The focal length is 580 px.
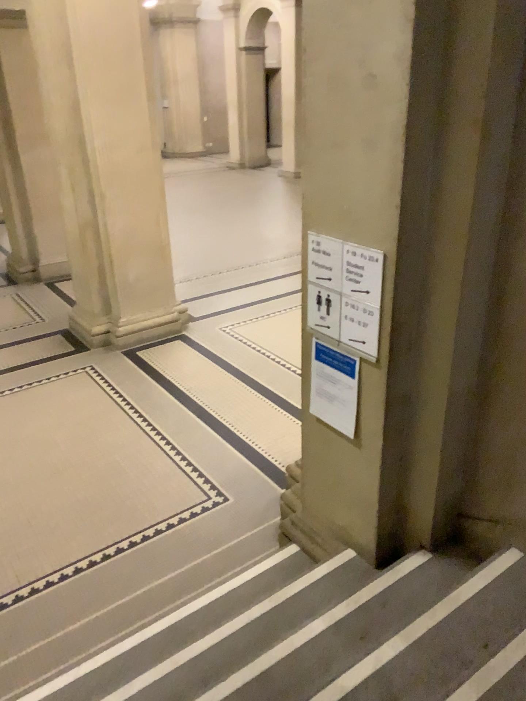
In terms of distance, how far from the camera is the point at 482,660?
185 centimetres

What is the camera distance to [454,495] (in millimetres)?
2529

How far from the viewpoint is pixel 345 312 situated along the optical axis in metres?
2.38

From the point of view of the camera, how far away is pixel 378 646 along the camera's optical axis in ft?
6.66

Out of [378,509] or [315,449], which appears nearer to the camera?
[378,509]

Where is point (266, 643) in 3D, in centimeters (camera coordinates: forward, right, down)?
(225, 2, 117)

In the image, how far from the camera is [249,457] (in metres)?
4.04

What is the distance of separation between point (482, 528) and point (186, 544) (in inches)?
64.7

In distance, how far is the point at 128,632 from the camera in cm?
266

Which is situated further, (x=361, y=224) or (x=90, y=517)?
(x=90, y=517)

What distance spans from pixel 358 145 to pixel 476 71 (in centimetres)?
44

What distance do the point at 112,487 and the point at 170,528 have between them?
0.57 meters

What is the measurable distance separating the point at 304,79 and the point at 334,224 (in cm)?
55

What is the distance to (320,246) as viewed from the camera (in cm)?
240

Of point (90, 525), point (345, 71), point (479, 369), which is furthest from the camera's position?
point (90, 525)

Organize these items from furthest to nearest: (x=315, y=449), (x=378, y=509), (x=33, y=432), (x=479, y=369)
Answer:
1. (x=33, y=432)
2. (x=315, y=449)
3. (x=378, y=509)
4. (x=479, y=369)

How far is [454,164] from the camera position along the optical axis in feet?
6.45

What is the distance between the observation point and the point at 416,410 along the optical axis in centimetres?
237

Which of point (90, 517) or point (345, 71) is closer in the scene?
point (345, 71)

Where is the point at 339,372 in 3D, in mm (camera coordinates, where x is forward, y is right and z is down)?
(2506, 338, 128)

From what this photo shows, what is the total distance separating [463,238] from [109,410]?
339 cm

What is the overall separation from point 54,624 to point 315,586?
4.26 feet

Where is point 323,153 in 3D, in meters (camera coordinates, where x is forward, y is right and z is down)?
(2.23, 0.24, -0.73)
